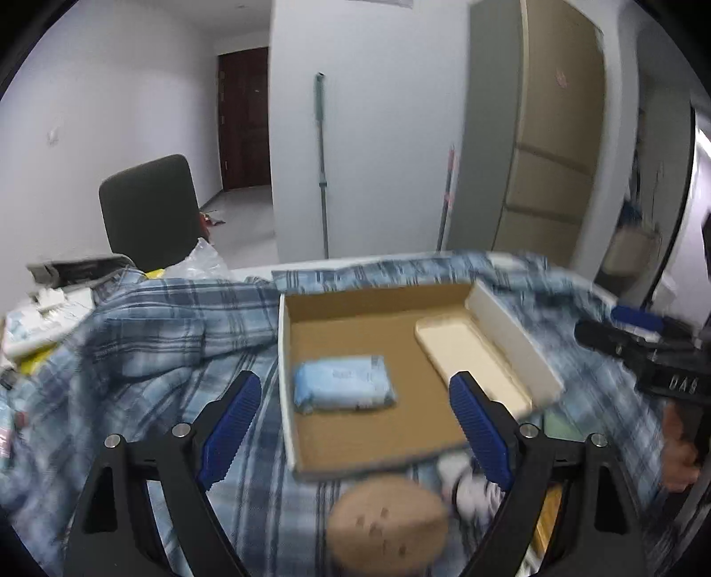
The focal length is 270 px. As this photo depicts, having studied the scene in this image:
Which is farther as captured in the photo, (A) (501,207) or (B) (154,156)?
(B) (154,156)

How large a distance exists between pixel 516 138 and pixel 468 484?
1059mm

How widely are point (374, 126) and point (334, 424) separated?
1275 millimetres

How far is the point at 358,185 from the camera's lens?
1.26 meters

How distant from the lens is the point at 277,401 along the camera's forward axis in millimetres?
225

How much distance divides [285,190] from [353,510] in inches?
52.23

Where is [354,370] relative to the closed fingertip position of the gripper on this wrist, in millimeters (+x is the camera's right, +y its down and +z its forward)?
(0, 24, 90)

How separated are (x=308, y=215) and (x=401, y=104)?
0.73m

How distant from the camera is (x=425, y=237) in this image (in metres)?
1.47

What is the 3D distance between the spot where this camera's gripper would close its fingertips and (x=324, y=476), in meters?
0.09

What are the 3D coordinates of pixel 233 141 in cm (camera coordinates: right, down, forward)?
(-172.0, -224.3, 311.2)

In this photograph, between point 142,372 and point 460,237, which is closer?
point 142,372

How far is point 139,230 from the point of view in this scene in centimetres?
67.9

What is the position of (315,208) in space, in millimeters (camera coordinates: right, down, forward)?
(-202, -456, 1308)

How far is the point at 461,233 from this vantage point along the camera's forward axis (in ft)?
4.28

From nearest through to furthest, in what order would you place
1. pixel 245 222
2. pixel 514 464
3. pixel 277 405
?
pixel 514 464 < pixel 277 405 < pixel 245 222

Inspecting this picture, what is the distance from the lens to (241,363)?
25.3 cm

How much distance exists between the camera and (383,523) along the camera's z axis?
0.434 ft

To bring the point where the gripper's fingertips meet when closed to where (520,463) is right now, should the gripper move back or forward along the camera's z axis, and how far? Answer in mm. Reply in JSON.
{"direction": "back", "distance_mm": 74}

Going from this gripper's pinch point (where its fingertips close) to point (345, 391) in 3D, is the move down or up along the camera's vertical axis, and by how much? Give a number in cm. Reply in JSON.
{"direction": "down", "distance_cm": 3.7}

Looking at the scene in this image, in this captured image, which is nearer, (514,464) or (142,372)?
(514,464)

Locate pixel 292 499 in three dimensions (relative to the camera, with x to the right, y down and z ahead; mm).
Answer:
(-46, 145, 156)

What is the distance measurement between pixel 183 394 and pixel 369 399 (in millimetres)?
175

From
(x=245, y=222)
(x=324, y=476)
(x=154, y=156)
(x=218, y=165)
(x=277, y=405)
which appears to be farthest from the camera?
(x=218, y=165)

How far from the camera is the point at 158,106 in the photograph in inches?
59.22

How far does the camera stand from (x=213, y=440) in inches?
2.57

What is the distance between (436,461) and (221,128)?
13.975 feet
